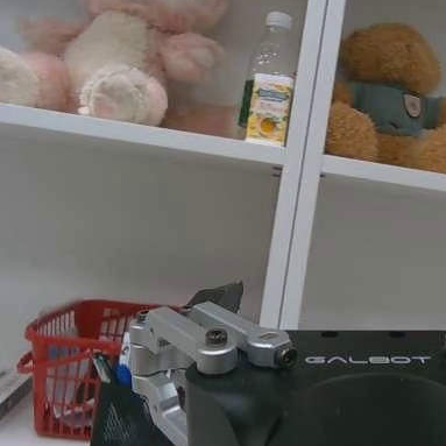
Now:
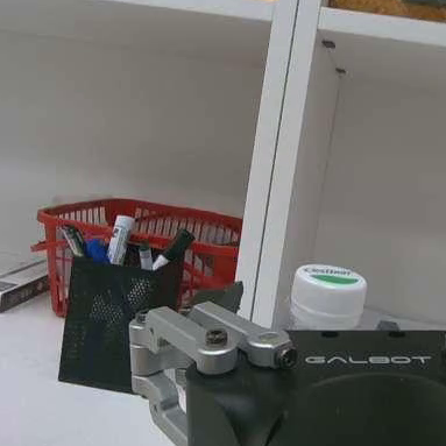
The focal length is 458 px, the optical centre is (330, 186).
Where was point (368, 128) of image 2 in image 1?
[328, 226]
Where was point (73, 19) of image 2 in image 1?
[69, 139]
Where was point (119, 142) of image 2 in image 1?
[86, 242]
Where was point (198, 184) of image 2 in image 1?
[169, 281]
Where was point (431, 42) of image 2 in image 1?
[409, 184]
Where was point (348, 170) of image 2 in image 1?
[312, 263]
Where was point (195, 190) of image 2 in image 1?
[165, 287]
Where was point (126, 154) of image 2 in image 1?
[93, 253]
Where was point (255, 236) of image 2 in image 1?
hidden
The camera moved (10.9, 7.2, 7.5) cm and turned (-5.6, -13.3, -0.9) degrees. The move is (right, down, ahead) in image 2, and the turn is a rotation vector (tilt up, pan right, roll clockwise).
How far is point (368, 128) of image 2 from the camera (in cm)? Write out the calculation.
Same point in image 1: (328, 226)
Lens distortion: small
Without the rotation = (328, 226) rotated by (5.6, 13.3, 0.9) degrees = (436, 182)
Disparity in x = 436 - 368 = 68 px
Pixels from centre = 436 - 330 = 106 px
Depth = (focal length * move right - pixels from centre * move ahead) / disparity = (458 * 10.9 - 106 * 7.5) / 68 = (4992.2 - 795) / 68 = 4197.2 / 68 = 61.7 cm
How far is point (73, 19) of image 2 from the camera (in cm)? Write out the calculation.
Same point in image 1: (69, 139)
Lens distortion: small
Without the rotation = (69, 139) rotated by (5.6, 13.3, 0.9) degrees = (194, 97)
Disparity in x = 194 - 73 = 121 px
Pixels from centre = 194 - 330 = -136 px
Depth = (focal length * move right - pixels from centre * move ahead) / disparity = (458 * 10.9 - (-136) * 7.5) / 121 = (4992.2 - (-1020)) / 121 = 6012.2 / 121 = 49.7 cm
